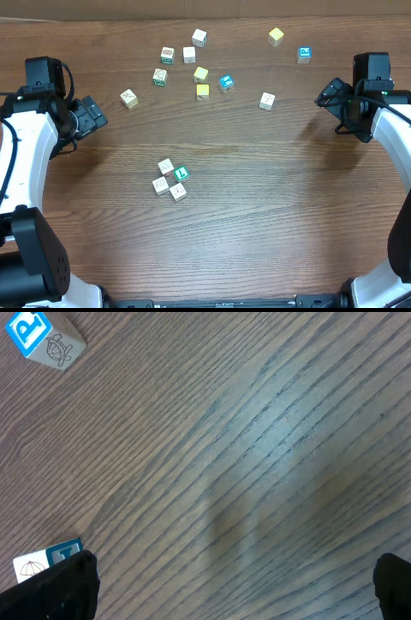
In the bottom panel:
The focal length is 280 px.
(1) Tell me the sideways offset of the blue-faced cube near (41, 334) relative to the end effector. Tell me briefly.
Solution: From here, 13.9 centimeters left.
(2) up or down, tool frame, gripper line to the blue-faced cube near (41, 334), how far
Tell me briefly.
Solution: Jog 7.5 centimeters up.
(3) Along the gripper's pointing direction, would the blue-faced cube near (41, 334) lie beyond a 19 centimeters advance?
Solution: no
